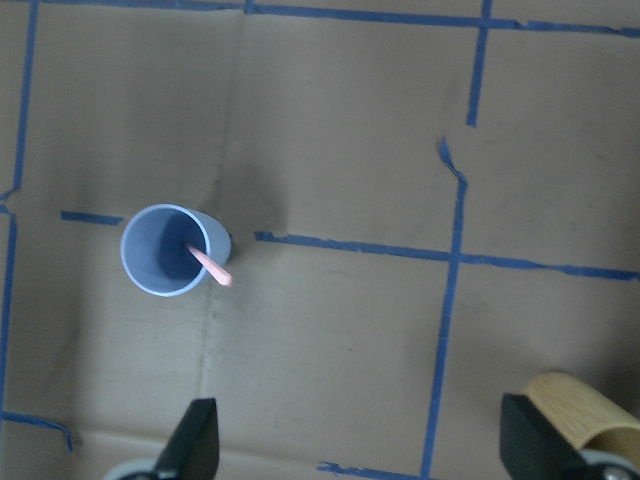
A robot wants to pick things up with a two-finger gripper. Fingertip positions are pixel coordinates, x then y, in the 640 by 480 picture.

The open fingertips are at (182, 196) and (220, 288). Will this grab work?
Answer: Yes

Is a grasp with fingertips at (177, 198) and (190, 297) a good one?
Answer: Yes

